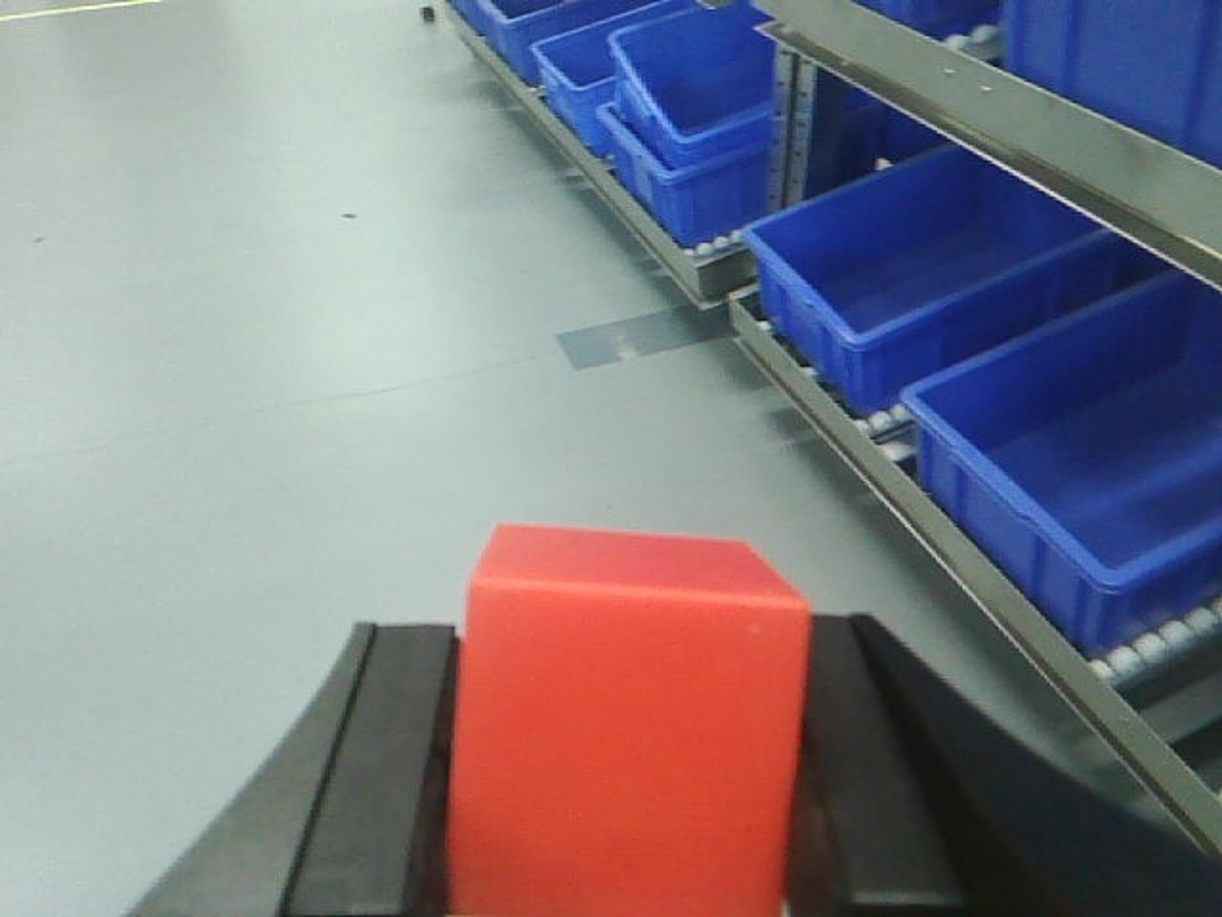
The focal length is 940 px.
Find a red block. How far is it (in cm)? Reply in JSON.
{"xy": [634, 667], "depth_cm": 9.4}
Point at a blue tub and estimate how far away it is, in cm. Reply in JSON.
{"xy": [1072, 444], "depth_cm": 121.3}
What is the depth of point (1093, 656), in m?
1.017
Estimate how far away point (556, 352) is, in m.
1.833
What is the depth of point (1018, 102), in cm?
82.5
